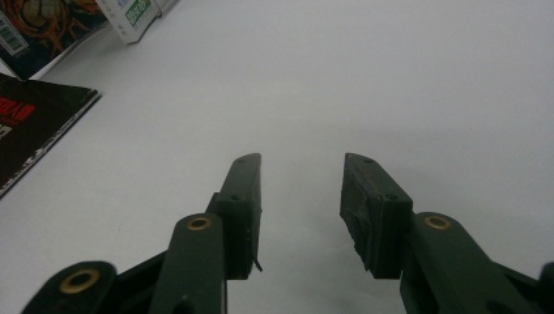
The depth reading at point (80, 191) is 0.19 m.
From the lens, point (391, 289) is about 0.11 m away.
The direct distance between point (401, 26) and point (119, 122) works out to 0.22 m.
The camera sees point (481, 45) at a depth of 0.17 m.
